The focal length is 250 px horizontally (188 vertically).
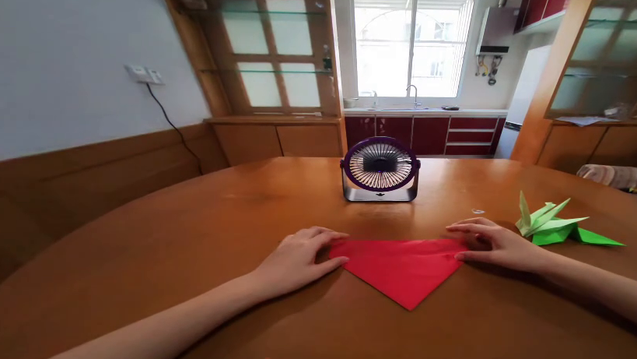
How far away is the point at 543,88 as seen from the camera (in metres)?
1.507

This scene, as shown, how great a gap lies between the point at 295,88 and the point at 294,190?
166.6 centimetres

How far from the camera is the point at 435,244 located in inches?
13.38

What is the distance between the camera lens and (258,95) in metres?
2.117

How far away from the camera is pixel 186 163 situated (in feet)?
5.710

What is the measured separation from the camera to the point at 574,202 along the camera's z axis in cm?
44.0

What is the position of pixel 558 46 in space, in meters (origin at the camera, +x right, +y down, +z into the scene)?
(1.537, -1.166, 1.403)

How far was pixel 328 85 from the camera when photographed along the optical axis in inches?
71.29

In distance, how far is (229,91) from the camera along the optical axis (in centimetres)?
214.5

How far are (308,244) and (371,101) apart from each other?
337.7 centimetres

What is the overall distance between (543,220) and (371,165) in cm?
34.1

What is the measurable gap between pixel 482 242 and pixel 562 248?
0.411 ft

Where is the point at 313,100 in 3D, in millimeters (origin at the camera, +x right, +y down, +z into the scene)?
(-7, -763, 2021)

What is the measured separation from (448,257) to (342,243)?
16.6cm

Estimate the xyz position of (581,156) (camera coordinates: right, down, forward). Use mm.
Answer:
(1941, -257, 1451)

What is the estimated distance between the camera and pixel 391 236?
0.419 meters

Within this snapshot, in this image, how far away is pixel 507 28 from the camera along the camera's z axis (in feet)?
8.679

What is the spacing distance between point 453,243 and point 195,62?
2112mm
